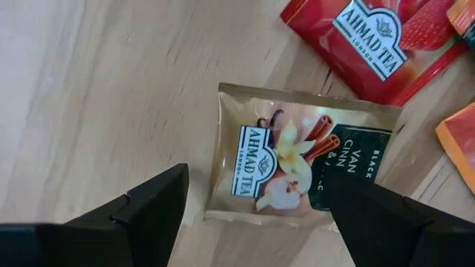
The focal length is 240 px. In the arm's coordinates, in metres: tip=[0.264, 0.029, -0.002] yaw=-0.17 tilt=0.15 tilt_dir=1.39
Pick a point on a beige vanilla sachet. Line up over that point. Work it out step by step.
Beige vanilla sachet: pixel (297, 159)
Where the gripper would land: (261, 177)
Offset right in the picture ~ 0.015 m
Offset up in the picture ~ 0.010 m
Picture right, in the arm's axes = (cos(yaw), sin(yaw)) = (cos(-0.17), sin(-0.17)) = (0.986, -0.169)
Picture up, in the arm's axes = (-sin(yaw), cos(yaw)) = (0.169, 0.986)
Move = offset right * picture right + offset up * picture up = 0.015 * (0.986, -0.169) + 0.010 * (0.169, 0.986) = (0.016, 0.007) m
Target = tip + move = (0.264, 0.029) + (0.016, 0.007) = (0.280, 0.036) m
Length of the move = sqrt(0.016**2 + 0.007**2) = 0.017 m
Lined up to begin with (within 0.02 m)? 0.017 < 0.02, so yes
